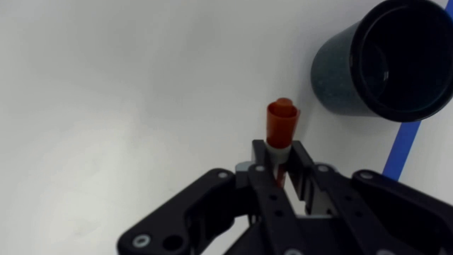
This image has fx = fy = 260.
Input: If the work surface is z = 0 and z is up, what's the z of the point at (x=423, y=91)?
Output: Its height is 84 mm.
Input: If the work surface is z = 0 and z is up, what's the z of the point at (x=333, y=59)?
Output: It's 68 mm up.
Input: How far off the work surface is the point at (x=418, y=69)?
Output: It's 67 mm up.
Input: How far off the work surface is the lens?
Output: The camera is at 292 mm.
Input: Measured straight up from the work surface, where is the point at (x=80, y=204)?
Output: It's 0 mm up.
